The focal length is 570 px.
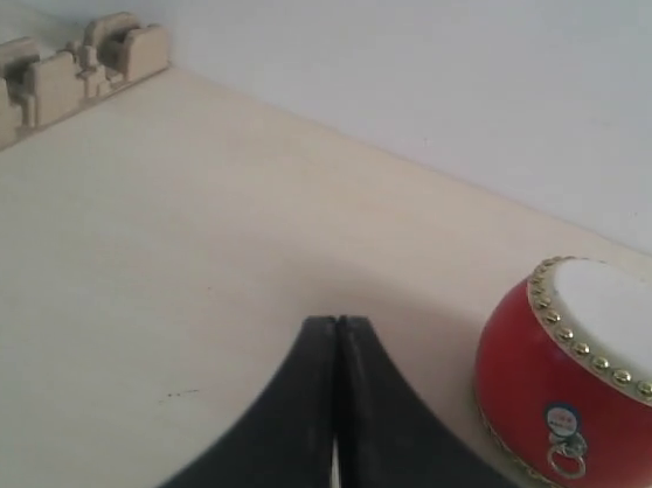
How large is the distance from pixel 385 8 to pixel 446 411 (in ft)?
1.334

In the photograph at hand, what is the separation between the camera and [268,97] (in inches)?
26.86

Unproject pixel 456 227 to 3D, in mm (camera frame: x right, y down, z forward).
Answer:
(134, -18, 591)

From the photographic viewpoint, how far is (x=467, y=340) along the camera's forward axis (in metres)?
0.454

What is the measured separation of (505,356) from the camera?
353 mm

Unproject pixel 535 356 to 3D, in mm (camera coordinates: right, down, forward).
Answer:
(120, 64, 333)

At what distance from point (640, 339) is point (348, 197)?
1.006 ft

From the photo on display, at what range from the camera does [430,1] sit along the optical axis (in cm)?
56.9

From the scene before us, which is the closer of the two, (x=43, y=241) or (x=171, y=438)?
(x=171, y=438)

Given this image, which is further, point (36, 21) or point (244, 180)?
point (36, 21)

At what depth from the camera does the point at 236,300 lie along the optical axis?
1.363ft

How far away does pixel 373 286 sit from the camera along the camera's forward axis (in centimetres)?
47.3

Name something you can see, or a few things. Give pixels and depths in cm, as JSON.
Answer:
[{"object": "tan notched wooden block", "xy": [60, 68], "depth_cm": 49.4}]

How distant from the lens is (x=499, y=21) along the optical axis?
56.3 centimetres

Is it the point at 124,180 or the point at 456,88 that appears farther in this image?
the point at 456,88

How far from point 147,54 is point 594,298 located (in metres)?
0.510

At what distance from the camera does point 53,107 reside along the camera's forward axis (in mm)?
509

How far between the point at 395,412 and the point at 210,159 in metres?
0.501
